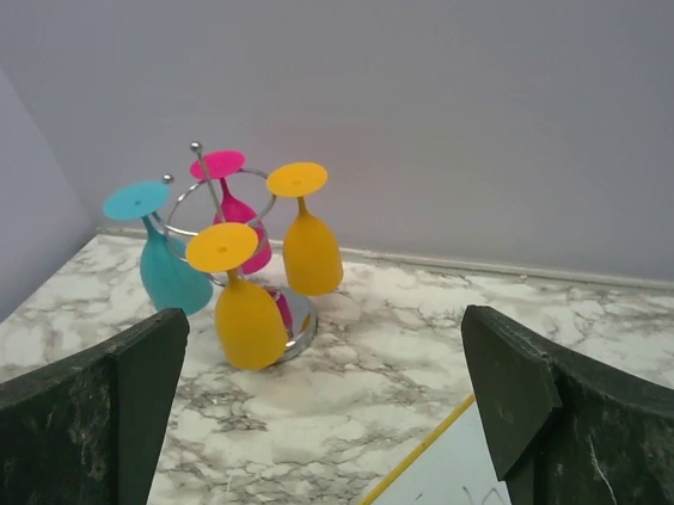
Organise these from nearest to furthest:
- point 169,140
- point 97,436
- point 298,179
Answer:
point 97,436 → point 298,179 → point 169,140

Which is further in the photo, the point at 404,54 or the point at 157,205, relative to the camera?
the point at 404,54

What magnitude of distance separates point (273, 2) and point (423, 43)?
0.204m

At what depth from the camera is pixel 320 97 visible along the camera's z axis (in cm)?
68.1

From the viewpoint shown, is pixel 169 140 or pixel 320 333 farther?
pixel 169 140

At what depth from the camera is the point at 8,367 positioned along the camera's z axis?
73.0cm

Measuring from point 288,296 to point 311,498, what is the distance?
306mm

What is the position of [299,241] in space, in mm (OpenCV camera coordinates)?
(-48, -14, 609)

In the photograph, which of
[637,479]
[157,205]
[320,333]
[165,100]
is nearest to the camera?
[637,479]

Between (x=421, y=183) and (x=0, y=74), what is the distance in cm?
74.8

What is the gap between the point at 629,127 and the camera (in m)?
0.576

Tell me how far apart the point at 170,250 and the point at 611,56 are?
1.871 ft

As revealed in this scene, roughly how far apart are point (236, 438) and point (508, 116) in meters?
0.542

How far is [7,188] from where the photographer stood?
2.782 ft

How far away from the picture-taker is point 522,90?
588 mm

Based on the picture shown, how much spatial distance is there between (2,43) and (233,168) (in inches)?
20.35

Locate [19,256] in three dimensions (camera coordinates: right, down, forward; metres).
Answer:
(-0.590, 0.007, 0.875)

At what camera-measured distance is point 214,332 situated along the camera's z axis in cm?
73.0

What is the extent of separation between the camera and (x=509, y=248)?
747 mm

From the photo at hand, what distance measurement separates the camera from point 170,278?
589 mm

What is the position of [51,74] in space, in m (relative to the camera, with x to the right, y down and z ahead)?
(-0.485, -0.303, 0.804)

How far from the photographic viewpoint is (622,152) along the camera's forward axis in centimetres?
59.8
